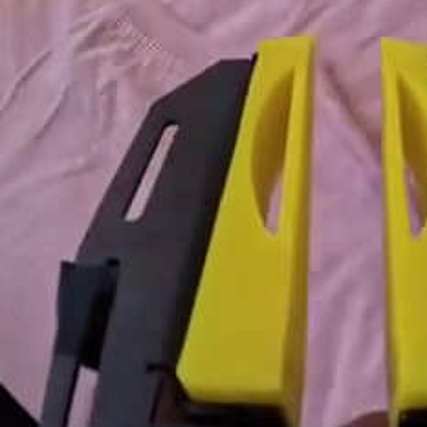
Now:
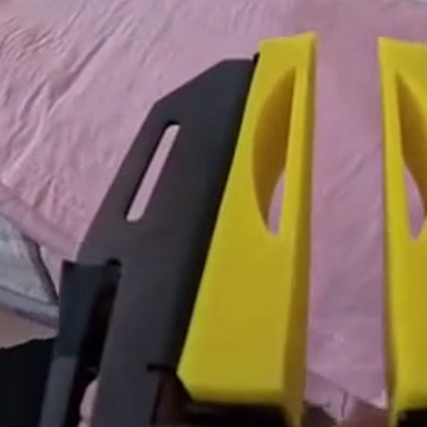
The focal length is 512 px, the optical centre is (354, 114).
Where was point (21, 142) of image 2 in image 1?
out of view
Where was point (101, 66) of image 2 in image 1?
[7, 150]
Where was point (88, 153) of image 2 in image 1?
out of view
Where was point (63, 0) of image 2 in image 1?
out of view
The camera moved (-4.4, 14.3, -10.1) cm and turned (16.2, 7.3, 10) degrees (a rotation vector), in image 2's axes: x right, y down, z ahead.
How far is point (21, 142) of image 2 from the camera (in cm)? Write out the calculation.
Match in image 1: out of view, so can't triangulate
Depth: about 27.8 cm
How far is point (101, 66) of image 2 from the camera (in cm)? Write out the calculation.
Match in image 1: (7, 150)
Lens distortion: too large to triangulate
Depth: about 29.2 cm
